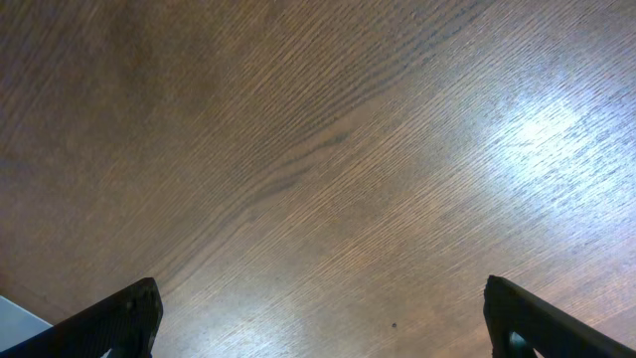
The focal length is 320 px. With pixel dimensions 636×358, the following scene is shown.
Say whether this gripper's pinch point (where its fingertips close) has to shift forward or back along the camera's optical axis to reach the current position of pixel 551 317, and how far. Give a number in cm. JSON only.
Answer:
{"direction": "back", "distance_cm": 2.6}

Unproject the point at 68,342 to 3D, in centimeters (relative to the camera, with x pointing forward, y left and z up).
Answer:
(6.5, 5.0, -3.4)

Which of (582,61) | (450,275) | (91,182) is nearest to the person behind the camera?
(582,61)

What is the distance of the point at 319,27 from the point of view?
0.655 feet

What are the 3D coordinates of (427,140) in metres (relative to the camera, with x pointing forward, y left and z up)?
(0.226, -0.079, 0.026)

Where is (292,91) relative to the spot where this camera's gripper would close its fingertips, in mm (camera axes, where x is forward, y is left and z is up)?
(121, 15, 92)

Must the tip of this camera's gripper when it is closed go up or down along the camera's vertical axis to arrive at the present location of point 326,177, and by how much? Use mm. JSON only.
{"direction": "up", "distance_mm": 35}

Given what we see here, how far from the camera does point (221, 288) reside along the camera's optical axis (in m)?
0.290

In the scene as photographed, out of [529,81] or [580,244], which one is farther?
[580,244]

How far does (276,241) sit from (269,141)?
0.085 m

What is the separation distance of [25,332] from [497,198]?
45.8 cm

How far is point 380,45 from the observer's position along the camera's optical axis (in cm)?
20.2

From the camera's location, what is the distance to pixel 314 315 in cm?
29.8

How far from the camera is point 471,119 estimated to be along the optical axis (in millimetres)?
219

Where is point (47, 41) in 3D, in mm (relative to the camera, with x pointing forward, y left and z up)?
(210, 176, 90)

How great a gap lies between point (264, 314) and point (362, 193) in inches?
6.03

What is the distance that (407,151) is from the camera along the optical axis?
0.754 feet

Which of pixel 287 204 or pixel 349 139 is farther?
pixel 287 204

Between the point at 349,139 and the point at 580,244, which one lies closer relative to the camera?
the point at 349,139

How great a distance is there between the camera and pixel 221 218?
10.22 inches

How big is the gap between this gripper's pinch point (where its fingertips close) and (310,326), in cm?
23.5

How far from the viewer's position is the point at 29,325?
1.040 feet

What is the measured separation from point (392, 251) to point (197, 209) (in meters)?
0.161

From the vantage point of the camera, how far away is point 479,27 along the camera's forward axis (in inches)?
7.70

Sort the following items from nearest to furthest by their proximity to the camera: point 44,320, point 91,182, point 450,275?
point 91,182 → point 450,275 → point 44,320

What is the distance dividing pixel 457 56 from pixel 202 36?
0.163 meters

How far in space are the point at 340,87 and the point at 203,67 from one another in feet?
0.300
